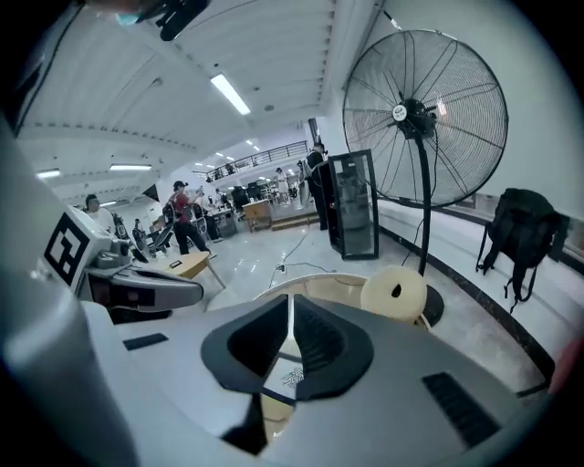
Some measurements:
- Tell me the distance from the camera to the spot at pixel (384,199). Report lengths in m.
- The depth at the spot at pixel (384,199) is 1.92 m.
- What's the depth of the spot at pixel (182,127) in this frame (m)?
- Looking through the camera, the spot at pixel (182,127) is about 2.07 m away.
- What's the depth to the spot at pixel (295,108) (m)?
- Along the camera's viewing axis, the spot at pixel (295,108) is 2.68 m out.
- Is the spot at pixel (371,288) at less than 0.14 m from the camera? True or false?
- false
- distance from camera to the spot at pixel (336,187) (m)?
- The range from the camera to the spot at pixel (336,187) is 1.20 m.
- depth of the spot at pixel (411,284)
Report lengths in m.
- The spot at pixel (411,284) lies at roughly 0.29 m from the camera.
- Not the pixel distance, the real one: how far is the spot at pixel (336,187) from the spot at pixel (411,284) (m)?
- The spot at pixel (336,187) and the spot at pixel (411,284) are 1.06 m apart.
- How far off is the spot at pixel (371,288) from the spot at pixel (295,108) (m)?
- The estimated distance from the spot at pixel (371,288) to the spot at pixel (295,108) is 3.88 m.
